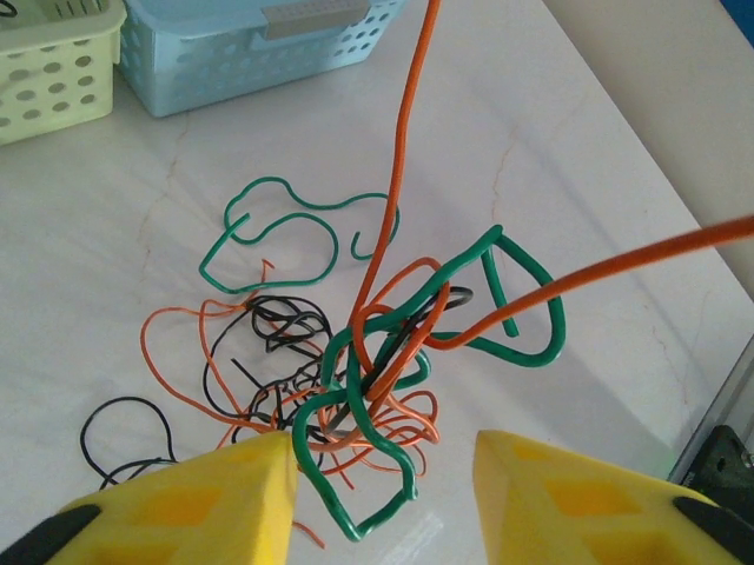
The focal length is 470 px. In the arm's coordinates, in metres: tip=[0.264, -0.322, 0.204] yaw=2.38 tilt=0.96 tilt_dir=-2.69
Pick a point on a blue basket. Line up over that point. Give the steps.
Blue basket: at (192, 53)
Going straight down, the gripper lands at: (230, 478)
Gap right in the image ≈ -0.058 m
Gap up in the image ≈ 0.213 m
Image right, in the arm's axes = (cos(yaw), sin(yaw)) = (cos(2.38), sin(2.38)) = (-0.724, 0.690)
Image up, in the arm's axes = (-sin(yaw), cos(yaw)) = (-0.690, -0.724)
Move = gap right · image right + gap up · image up = -0.058 · (-0.724, 0.690) + 0.213 · (-0.690, -0.724) = (-0.105, -0.194) m
Target = tip + move = (0.264, -0.322) + (-0.105, -0.194) = (0.159, -0.516) m
Length of the move = √((-0.105)² + (-0.194)²) = 0.221 m
Lined up before moving (within 0.02 m)? 0.221 ≥ 0.02, so no
